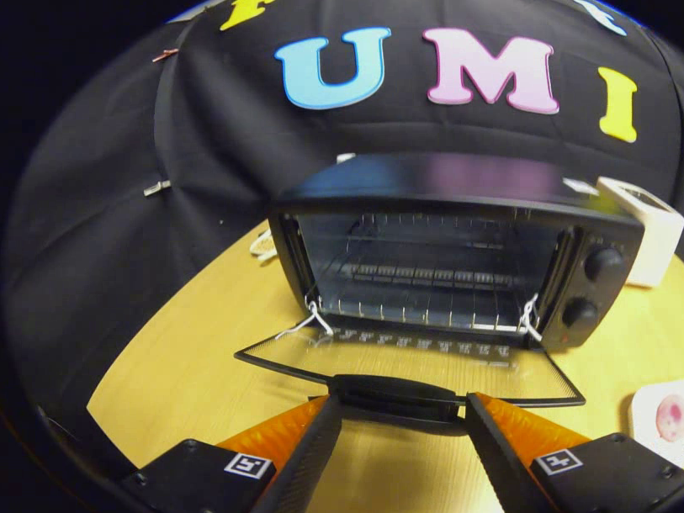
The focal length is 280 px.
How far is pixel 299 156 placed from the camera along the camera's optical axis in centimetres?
76.8

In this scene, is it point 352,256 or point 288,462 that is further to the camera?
point 352,256

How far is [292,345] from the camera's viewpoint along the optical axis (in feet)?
1.067

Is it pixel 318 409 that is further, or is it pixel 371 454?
pixel 371 454

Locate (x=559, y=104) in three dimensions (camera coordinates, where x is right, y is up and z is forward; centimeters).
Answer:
(53.7, 51.6, 46.1)

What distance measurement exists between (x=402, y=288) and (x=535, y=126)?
0.659m

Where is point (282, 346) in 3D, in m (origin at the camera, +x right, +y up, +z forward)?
(-0.080, -0.126, 0.325)

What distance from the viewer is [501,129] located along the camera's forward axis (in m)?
0.569

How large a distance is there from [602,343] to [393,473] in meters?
0.298

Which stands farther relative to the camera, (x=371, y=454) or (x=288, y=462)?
(x=371, y=454)

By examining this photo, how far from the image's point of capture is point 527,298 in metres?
0.227

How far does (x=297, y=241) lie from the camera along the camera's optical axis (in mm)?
265

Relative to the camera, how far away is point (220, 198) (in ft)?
2.639

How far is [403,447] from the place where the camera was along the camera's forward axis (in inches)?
7.23

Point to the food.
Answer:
(672, 417)

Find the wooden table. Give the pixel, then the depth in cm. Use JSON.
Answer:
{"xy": [197, 367], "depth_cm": 32.2}

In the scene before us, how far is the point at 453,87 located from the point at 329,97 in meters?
0.332

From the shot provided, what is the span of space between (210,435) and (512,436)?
31.1 centimetres

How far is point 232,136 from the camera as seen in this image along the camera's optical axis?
72.8 cm
